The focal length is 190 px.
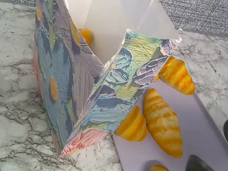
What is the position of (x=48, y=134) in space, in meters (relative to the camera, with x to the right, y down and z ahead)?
(-0.126, 0.086, 0.366)

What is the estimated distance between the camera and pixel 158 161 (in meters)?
0.421

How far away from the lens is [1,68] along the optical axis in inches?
15.44

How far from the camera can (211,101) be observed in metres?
0.569

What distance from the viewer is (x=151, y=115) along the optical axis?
0.437m

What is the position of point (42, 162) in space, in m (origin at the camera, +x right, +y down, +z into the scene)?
(-0.129, 0.125, 0.341)

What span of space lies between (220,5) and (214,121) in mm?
411

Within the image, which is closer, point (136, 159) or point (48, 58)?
point (48, 58)

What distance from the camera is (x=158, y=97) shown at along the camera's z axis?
46.6 centimetres

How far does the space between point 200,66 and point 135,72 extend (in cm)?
47.1

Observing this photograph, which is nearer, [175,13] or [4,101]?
[4,101]

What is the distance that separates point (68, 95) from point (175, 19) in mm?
605

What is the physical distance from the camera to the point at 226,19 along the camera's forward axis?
76.1cm

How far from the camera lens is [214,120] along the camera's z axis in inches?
21.12

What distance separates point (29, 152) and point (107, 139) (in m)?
0.153

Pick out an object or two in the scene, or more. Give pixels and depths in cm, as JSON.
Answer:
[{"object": "paper bag", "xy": [75, 74], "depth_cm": 20.6}]

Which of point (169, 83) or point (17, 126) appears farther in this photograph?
point (169, 83)

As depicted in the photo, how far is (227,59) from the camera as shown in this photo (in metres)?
0.703
